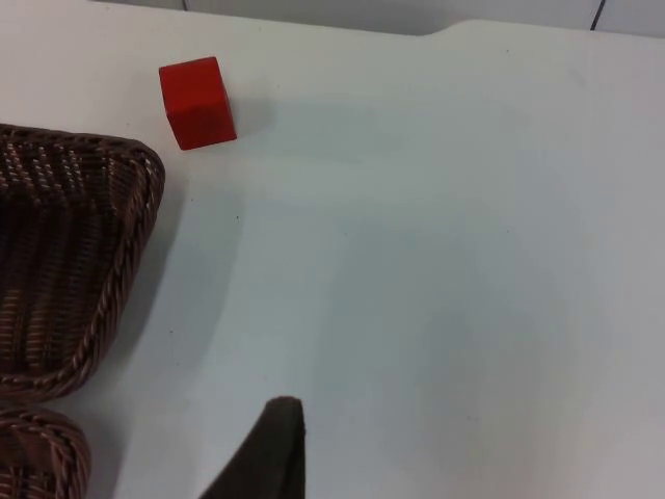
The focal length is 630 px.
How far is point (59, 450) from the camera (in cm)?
36.7
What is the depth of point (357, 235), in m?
0.499
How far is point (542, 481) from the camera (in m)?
0.408
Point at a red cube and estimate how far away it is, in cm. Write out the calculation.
Location: (196, 102)
Edges: (187, 61), (205, 144)
Size in the image = sqrt((205 - 187)**2 + (144 - 61)**2) = 85 px
Physical size ~ 6.8 cm
Distance = focal length * physical size / size in the image = 630 * 6.8 / 85 = 50.4 cm
